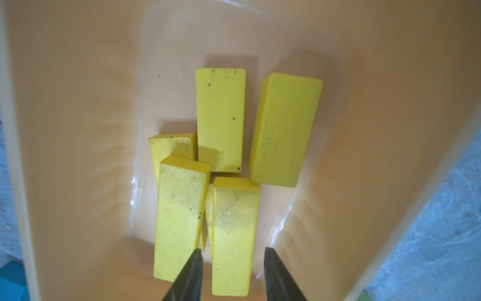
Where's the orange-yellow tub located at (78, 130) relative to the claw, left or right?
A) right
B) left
B) left
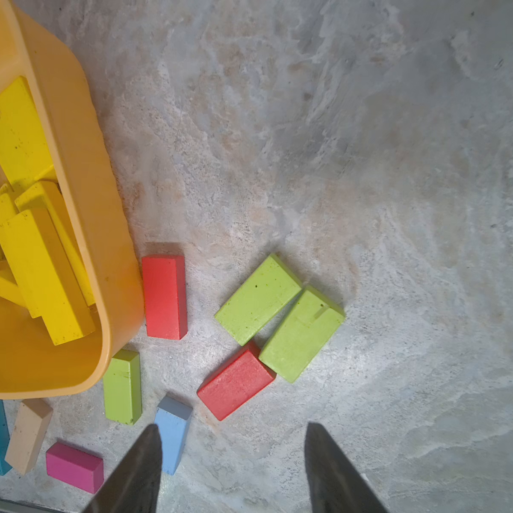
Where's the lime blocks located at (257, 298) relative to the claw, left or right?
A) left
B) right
B) right
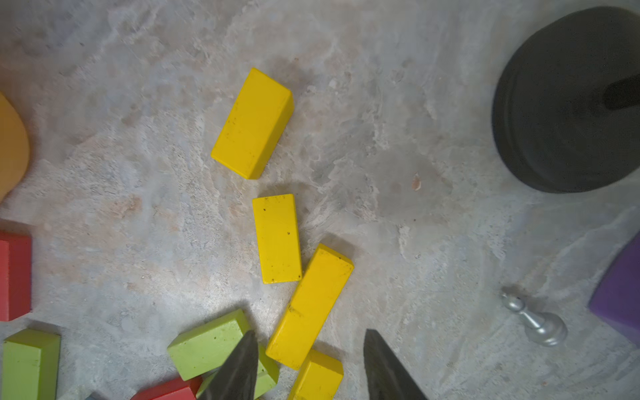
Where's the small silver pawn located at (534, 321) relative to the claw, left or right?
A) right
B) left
A) right
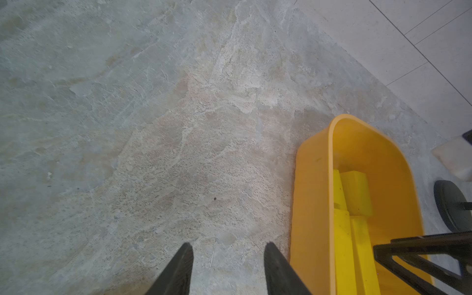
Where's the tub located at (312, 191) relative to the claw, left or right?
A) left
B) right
B) right
